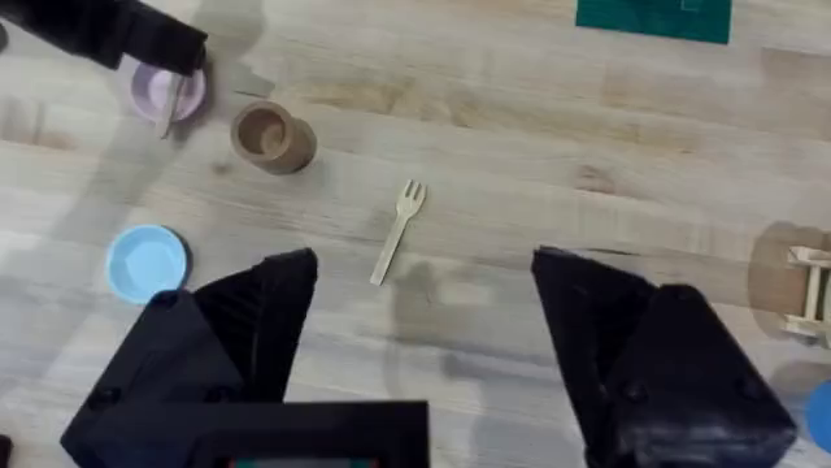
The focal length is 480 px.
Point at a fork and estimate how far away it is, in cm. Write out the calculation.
Position in the image: (410, 199)
Edge pixels: (370, 281), (419, 183)
Apparent size = √((419 − 370)² + (281 − 183)²) = 110 px
True size ≈ 11.0 cm
Distance from the camera = focal length × true size ÷ apparent size = 480 × 11.0 ÷ 110 = 48.0 cm
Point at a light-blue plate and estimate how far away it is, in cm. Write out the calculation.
Position in the image: (148, 252)
Edge pixels: (107, 264), (187, 264)
Apparent size = 187 − 107 = 80 px
True size ≈ 8.1 cm
Distance from the camera = focal length × true size ÷ apparent size = 480 × 8.1 ÷ 80 = 48.6 cm
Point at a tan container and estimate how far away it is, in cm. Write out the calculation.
Position in the image: (273, 137)
Edge pixels: (237, 117), (311, 160)
Apparent size = √((311 − 237)² + (160 − 117)²) = 86 px
True size ≈ 8.0 cm
Distance from the camera = focal length × true size ÷ apparent size = 480 × 8.0 ÷ 86 = 44.7 cm
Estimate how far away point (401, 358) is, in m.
0.47
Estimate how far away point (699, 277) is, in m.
0.47
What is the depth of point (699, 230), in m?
0.48
